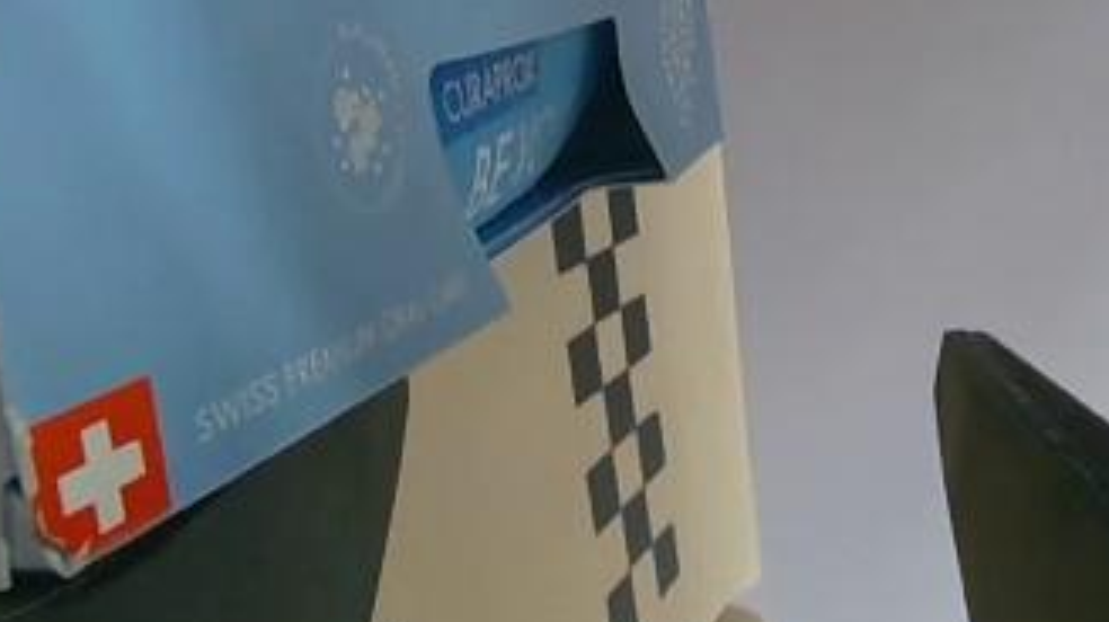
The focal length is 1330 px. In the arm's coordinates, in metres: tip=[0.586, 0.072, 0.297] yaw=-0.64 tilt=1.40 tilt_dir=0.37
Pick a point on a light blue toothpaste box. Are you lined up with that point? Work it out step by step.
Light blue toothpaste box: pixel (11, 245)
Spot straight below the gripper: (549, 368)
Gap right in the image ~ -0.080 m
Gap up in the image ~ 0.009 m
Image right, in the arm's axes = (cos(yaw), sin(yaw)) = (cos(-0.64), sin(-0.64)) = (0.802, -0.597)
Image up, in the arm's axes = (-sin(yaw), cos(yaw)) = (0.597, 0.802)
Move = gap right * image right + gap up * image up = -0.080 * (0.802, -0.597) + 0.009 * (0.597, 0.802) = (-0.059, 0.055) m
Goal = tip + move = (0.586, 0.072) + (-0.059, 0.055) = (0.527, 0.127) m
Distance to move = sqrt((-0.059)**2 + 0.055**2) = 0.081 m
Lined up (within 0.02 m)? 0.081 >= 0.02, so no
